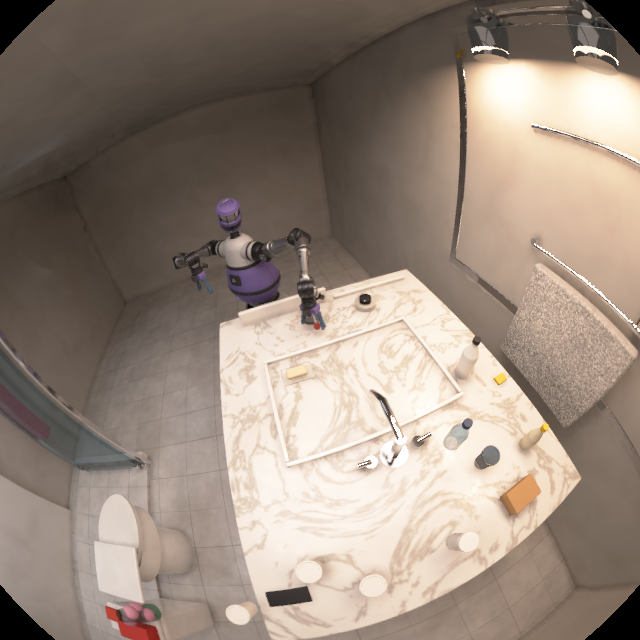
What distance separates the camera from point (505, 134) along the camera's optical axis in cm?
71.4

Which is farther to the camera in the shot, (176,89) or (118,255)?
(118,255)

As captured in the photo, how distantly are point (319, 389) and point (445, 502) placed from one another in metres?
0.662

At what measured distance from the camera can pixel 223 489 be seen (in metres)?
1.427

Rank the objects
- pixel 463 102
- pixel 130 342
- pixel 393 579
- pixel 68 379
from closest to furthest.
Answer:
1. pixel 393 579
2. pixel 463 102
3. pixel 68 379
4. pixel 130 342

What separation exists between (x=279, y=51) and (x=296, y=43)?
0.203m

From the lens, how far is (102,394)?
215.2cm

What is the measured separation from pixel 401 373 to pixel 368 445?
34.7 cm

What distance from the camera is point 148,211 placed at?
294.1 centimetres

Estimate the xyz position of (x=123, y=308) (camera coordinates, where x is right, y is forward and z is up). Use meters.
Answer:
(-3.531, 3.528, 0.207)

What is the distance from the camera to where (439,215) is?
1.479 meters

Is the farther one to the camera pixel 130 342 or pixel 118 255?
pixel 118 255

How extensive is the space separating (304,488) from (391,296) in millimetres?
1080

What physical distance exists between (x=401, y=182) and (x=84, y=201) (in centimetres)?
445.0

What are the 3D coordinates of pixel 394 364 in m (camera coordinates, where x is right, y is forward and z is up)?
(0.325, 1.047, -0.194)

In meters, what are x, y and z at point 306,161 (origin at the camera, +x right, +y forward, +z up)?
(-0.205, 3.269, 2.403)

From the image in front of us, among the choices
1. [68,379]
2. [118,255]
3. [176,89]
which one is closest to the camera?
[176,89]

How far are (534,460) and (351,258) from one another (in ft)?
10.716

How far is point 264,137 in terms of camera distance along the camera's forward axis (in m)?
2.859

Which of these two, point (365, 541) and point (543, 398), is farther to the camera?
point (543, 398)

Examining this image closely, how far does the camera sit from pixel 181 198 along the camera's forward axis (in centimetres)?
302.9

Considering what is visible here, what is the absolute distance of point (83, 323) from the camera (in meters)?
2.378

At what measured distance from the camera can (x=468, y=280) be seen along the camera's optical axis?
4.661 ft
